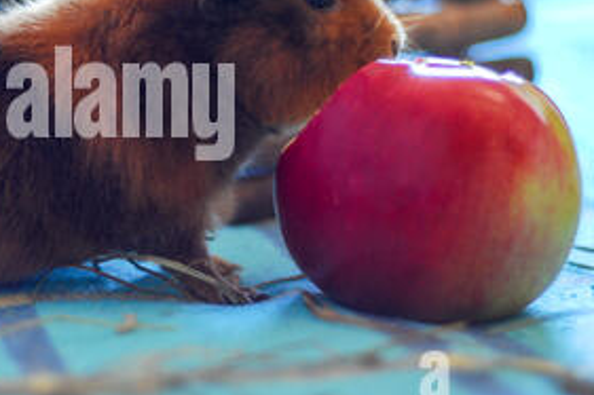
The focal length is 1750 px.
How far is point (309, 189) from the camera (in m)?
0.428
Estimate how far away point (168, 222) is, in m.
0.449
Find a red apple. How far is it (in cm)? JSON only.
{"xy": [432, 193], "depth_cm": 40.6}
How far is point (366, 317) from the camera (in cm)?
42.6
